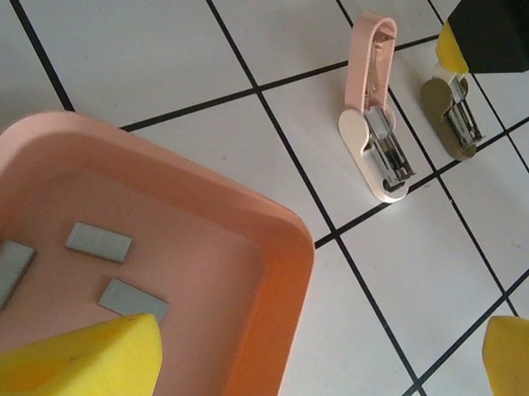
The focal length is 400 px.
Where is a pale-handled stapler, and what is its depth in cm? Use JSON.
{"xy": [366, 121], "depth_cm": 24.3}
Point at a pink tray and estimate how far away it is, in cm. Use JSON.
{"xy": [218, 251], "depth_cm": 20.5}
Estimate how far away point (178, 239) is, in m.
0.197
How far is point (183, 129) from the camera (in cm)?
21.8
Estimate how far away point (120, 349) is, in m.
0.076
